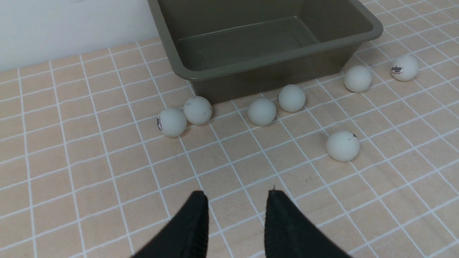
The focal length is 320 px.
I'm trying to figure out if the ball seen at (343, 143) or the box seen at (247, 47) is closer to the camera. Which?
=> The ball
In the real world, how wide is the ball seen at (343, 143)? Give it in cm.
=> 3.9 centimeters
